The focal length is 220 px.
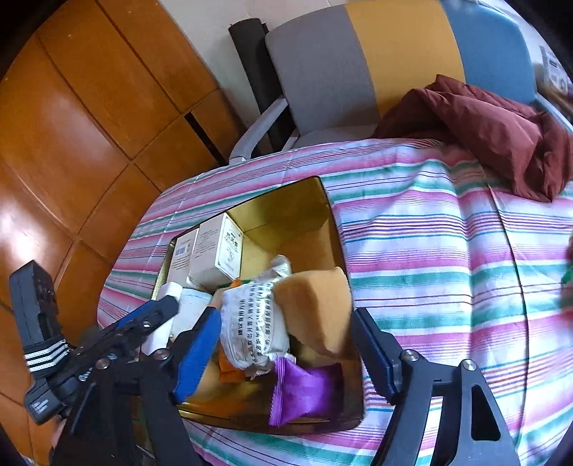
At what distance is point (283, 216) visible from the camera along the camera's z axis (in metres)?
0.29

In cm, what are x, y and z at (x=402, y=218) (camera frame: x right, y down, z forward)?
(14.2, -3.6, 23.6)

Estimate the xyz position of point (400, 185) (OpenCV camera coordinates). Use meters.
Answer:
(0.163, -0.090, 0.269)

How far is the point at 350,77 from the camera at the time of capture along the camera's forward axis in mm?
602

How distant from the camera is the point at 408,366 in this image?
2.53 inches

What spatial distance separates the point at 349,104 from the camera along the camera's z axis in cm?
69.3

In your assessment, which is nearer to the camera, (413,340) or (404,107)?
(413,340)

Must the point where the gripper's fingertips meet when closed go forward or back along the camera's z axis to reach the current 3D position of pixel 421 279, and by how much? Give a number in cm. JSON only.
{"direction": "forward", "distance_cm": 6.2}

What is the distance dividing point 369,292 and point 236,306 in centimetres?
13.1

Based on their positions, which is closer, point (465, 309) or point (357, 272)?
point (465, 309)

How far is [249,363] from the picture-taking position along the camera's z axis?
0.501 ft

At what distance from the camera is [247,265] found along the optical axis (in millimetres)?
286

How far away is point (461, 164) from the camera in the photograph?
9.47 inches

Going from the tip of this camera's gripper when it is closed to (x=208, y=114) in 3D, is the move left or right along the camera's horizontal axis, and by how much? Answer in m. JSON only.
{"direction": "left", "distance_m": 0.392}

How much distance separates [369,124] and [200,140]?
787 millimetres

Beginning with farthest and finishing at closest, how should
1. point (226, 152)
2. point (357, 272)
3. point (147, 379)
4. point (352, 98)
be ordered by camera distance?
point (226, 152), point (352, 98), point (357, 272), point (147, 379)

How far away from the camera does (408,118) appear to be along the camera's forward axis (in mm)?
311

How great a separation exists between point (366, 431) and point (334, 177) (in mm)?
339

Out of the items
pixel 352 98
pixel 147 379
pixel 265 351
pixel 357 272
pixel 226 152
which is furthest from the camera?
pixel 226 152

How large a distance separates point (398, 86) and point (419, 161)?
54.3 centimetres

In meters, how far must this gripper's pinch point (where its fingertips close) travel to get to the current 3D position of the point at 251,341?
0.04

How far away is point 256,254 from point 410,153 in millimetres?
294

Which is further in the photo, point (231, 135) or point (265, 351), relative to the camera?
point (231, 135)

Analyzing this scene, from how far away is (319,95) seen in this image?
0.71 m

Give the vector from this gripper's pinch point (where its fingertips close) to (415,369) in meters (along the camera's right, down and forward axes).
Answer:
(0.047, 0.007, -0.068)

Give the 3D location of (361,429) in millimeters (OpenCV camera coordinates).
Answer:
(68, 157, 137)

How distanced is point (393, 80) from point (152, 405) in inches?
35.71
